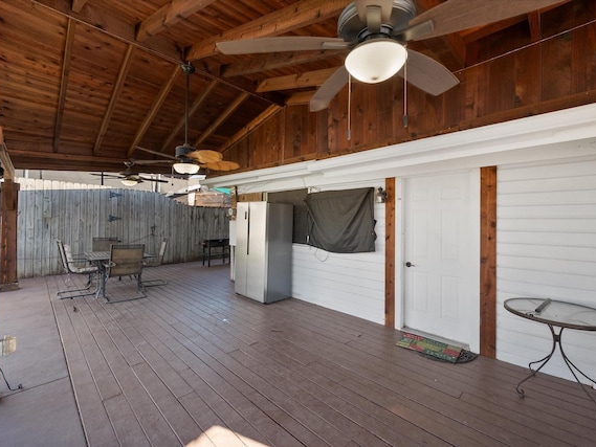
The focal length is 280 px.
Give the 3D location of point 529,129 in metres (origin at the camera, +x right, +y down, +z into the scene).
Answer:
(1.88, -0.76, 2.18)

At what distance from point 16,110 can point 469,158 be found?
6701mm

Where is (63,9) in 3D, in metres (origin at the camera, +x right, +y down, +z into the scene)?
(-2.34, -2.14, 2.87)

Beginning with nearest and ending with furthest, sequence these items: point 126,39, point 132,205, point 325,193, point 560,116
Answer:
point 560,116 → point 126,39 → point 325,193 → point 132,205

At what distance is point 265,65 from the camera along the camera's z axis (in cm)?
357

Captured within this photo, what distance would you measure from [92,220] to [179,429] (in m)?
7.80

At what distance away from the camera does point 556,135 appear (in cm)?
213

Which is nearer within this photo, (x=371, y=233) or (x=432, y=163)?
(x=432, y=163)

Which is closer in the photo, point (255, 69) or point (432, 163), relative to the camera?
point (432, 163)

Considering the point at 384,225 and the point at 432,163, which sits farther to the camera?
the point at 384,225

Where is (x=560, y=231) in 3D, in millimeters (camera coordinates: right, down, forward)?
(2504, 79, 2540)

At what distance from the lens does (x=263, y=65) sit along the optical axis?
3.59 meters

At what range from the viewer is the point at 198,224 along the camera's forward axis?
1003 centimetres

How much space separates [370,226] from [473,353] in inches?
76.5

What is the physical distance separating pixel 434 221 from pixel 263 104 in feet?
12.0

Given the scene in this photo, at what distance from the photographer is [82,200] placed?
7.75 metres

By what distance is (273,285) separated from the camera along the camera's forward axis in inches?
197

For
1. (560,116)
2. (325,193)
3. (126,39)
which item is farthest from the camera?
(325,193)

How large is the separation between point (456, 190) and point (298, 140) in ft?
8.36

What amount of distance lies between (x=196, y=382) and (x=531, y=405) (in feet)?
9.31

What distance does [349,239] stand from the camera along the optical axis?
426 cm

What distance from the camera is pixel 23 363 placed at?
2947 mm

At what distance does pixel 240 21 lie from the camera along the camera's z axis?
10.1ft
